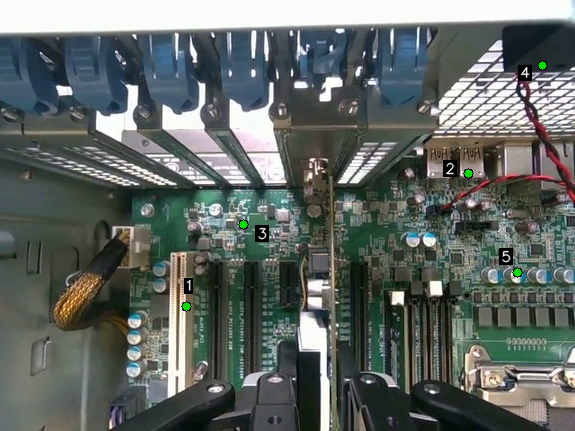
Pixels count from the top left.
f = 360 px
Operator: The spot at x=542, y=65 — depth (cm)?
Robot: 8.1 centimetres
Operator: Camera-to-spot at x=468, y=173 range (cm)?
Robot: 19.2 centimetres
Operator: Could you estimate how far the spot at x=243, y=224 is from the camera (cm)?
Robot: 21.1 centimetres
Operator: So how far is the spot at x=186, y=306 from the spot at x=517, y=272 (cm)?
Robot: 18.7 centimetres
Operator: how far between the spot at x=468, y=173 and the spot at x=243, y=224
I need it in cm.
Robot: 13.0 centimetres
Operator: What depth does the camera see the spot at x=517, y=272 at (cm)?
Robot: 19.6 centimetres
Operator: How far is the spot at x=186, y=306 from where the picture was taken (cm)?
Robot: 19.8 centimetres
